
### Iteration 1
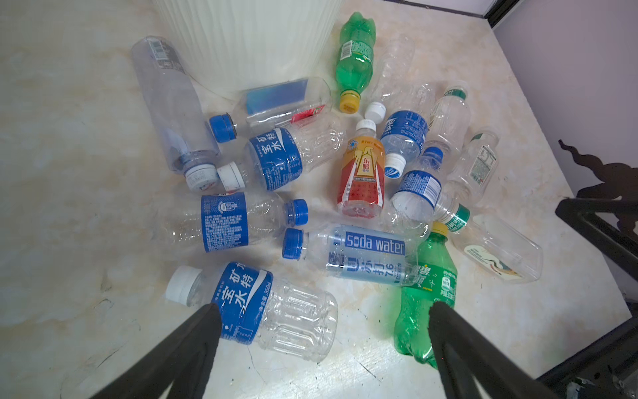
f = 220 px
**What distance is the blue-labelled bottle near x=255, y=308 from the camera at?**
20.1 cm

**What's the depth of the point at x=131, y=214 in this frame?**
24.7 cm

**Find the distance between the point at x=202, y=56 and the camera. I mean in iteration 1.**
26.1 cm


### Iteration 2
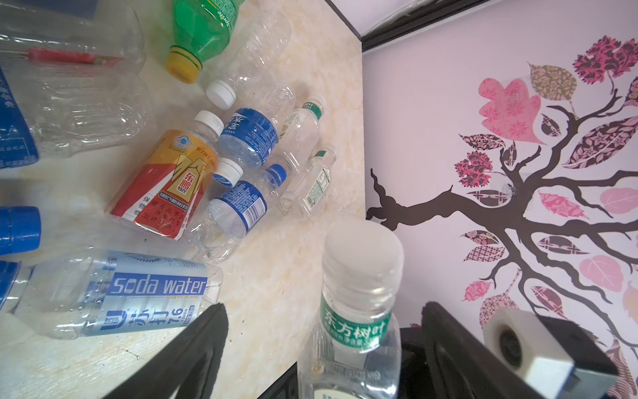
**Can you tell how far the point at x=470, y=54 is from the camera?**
56.2 cm

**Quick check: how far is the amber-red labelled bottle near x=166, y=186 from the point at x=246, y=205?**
8.5 cm

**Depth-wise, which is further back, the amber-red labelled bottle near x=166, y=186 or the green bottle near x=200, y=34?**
The green bottle


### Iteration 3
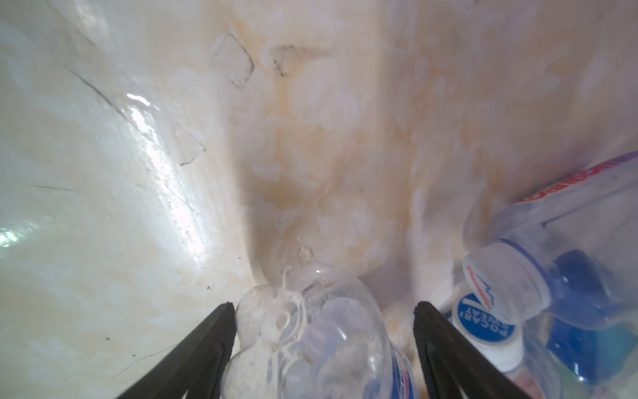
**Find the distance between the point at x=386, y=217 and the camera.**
11.6 cm


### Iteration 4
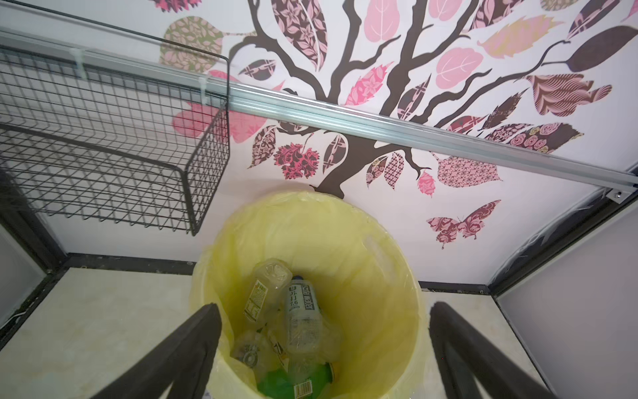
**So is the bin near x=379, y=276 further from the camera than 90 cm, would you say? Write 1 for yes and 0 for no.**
0

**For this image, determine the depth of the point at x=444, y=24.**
29.7 cm

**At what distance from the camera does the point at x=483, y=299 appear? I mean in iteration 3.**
11.3 cm


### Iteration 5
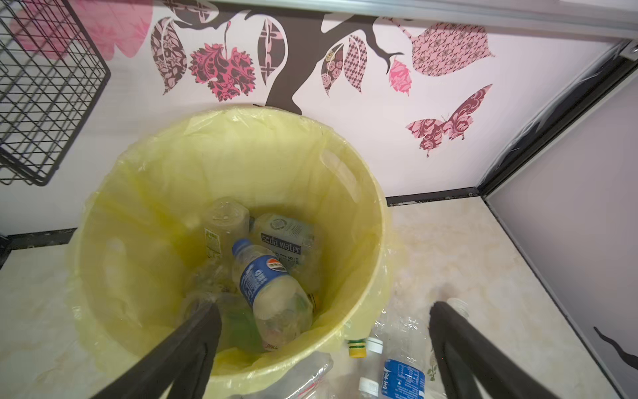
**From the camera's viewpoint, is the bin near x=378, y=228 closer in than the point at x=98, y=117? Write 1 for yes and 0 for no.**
1

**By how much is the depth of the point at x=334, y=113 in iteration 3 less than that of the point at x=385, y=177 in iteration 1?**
26.4 cm

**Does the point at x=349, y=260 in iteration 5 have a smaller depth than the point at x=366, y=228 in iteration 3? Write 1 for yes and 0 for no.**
0

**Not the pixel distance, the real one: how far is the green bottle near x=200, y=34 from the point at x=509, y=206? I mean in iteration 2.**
66.7 cm

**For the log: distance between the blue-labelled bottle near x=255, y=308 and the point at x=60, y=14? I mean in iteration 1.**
43.0 cm

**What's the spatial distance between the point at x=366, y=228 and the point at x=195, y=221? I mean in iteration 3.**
8.1 cm

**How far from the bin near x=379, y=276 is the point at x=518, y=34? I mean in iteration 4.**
38.3 cm

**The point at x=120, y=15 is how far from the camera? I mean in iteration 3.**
6.5 cm

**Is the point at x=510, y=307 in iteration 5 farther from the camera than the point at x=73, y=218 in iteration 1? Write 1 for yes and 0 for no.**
1

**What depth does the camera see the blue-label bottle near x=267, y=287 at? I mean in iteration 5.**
23.7 cm

